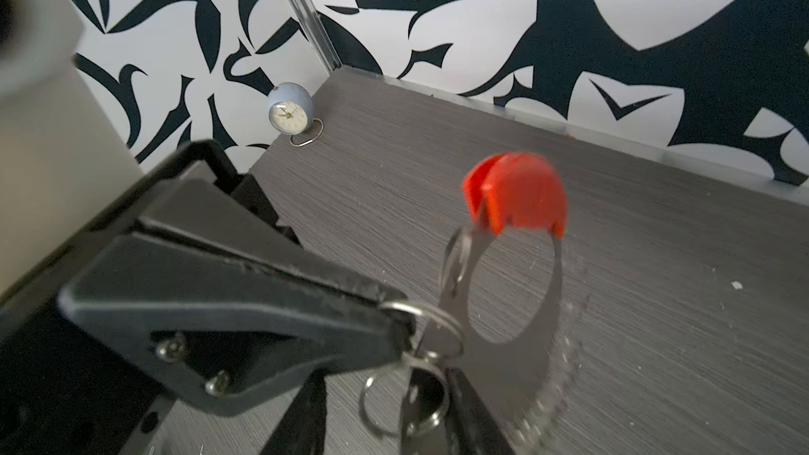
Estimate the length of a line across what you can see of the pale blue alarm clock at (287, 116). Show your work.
Actual size ≈ 8.6 cm
Opposite edges: (272, 124), (313, 104)
Apparent size = √((313 - 272)² + (124 - 104)²) = 46 px
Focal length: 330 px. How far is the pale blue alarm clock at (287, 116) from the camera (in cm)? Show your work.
Depth = focal length · actual size / apparent size = 330 · 8.6 / 46 = 61.7 cm
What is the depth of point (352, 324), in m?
0.08
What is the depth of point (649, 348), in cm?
31.5
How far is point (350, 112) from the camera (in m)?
0.65
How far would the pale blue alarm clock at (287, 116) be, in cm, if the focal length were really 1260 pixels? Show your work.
Depth = focal length · actual size / apparent size = 1260 · 8.6 / 46 = 235.6 cm
